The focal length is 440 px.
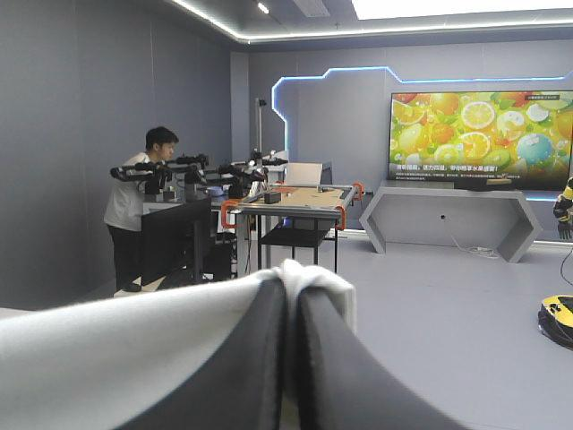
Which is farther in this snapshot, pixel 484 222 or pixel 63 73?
pixel 484 222

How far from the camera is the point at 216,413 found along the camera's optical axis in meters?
0.062

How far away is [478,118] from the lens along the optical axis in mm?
4878

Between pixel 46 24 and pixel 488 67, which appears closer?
pixel 46 24

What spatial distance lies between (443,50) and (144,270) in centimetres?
412.0

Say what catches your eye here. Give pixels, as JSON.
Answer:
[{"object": "T-shirt", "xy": [107, 349]}]

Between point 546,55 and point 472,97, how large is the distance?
0.785 meters

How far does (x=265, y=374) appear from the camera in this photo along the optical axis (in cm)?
7.5

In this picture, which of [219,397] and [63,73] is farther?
[63,73]

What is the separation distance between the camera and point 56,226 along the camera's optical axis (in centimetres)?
306.3

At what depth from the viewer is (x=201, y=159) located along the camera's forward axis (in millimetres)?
3324

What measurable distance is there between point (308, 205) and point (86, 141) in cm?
175.2

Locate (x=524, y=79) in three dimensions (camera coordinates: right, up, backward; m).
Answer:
(2.498, 1.203, -4.676)

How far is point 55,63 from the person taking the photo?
9.442 feet

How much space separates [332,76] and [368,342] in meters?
3.345

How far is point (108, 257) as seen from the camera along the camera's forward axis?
368.1cm

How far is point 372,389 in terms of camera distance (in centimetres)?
7.0

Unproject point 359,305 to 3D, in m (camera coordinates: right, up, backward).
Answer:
(0.611, -0.917, -3.667)
